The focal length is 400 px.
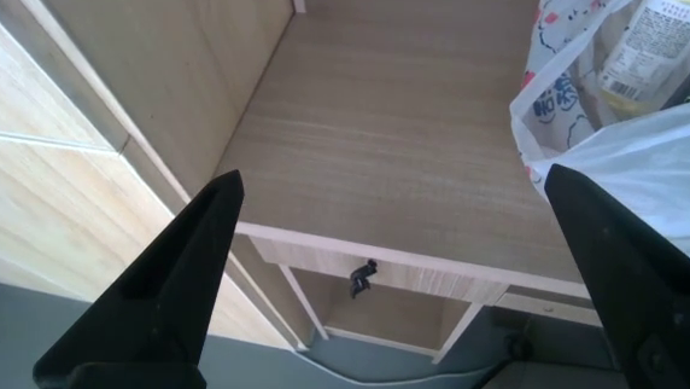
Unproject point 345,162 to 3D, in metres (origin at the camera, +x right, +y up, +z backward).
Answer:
(0.001, 0.032, -0.409)

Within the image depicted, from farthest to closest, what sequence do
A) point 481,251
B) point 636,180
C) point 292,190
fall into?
point 292,190, point 481,251, point 636,180

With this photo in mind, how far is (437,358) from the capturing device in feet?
2.93

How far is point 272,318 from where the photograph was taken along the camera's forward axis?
0.69m

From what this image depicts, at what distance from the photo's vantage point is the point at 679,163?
24.4 centimetres

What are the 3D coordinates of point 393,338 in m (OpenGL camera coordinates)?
(0.111, -0.329, -0.882)

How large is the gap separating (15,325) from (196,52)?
1210mm

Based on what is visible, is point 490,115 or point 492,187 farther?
point 490,115

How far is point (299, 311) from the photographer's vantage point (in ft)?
2.68

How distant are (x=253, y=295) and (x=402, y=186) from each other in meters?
0.32

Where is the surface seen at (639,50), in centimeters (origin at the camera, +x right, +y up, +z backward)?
(28.8, 14.1, -37.3)

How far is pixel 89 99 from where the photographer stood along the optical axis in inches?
10.13

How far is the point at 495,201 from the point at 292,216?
0.20 meters

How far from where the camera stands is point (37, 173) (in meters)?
0.34

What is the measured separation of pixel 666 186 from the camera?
25.5 cm

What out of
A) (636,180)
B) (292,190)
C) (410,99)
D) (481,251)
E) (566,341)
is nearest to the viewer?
(636,180)

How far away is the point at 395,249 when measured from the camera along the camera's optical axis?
354mm

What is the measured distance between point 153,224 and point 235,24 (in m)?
0.22

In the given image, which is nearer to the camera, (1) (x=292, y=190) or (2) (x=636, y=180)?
(2) (x=636, y=180)

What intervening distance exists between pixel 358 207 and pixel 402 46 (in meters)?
0.24

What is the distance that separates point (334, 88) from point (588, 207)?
0.39 metres

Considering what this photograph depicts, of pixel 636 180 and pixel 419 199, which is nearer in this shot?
pixel 636 180

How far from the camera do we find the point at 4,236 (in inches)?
21.35
